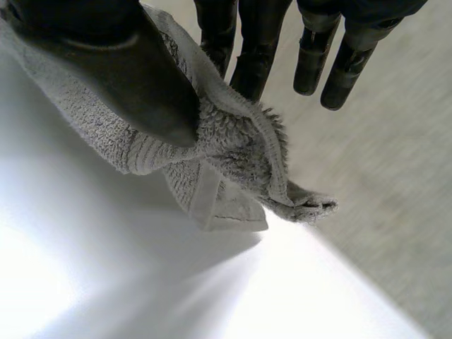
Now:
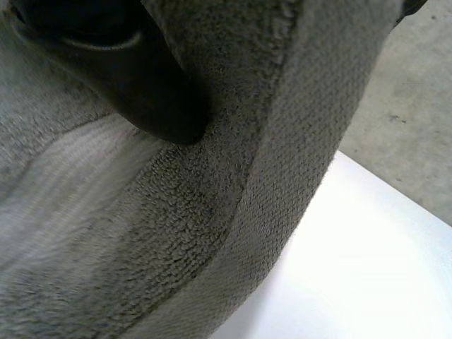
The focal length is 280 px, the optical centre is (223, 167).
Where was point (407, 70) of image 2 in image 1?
[395, 186]
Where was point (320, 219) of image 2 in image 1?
[312, 327]
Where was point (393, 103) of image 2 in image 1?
[382, 211]
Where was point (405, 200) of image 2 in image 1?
[388, 303]
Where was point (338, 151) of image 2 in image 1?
[330, 245]
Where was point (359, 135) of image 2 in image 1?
[350, 233]
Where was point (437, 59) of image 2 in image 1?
[421, 183]
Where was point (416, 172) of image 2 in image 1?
[398, 276]
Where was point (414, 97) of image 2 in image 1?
[400, 210]
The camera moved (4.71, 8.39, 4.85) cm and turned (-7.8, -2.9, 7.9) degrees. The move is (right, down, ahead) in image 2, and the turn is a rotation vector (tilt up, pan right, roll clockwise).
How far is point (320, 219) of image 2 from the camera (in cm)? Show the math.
Same point in image 1: (312, 327)
Lens distortion: small
Without the rotation = (312, 327) rotated by (7.8, 2.9, -7.9) degrees = (340, 269)
Shift in y = 269 - 219 = 50 px
Pixels from centre = 269 - 167 = 102 px
Depth = (focal length * move down - pixels from centre * move ahead) / shift = (280 * 8.39 - 102 * 4.85) / 50 = (2349.2 - 494.7) / 50 = 1854.5 / 50 = 37.1 cm
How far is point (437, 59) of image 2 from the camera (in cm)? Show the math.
Same point in image 1: (421, 183)
Lens distortion: small
Without the rotation = (421, 183) rotated by (7.8, 2.9, -7.9) degrees = (442, 115)
Shift in y = 115 - 59 = 56 px
Pixels from centre = 115 - 167 = -52 px
Depth = (focal length * move down - pixels from centre * move ahead) / shift = (280 * 8.39 - (-52) * 4.85) / 56 = (2349.2 - (-252.2)) / 56 = 2601.4 / 56 = 46.5 cm
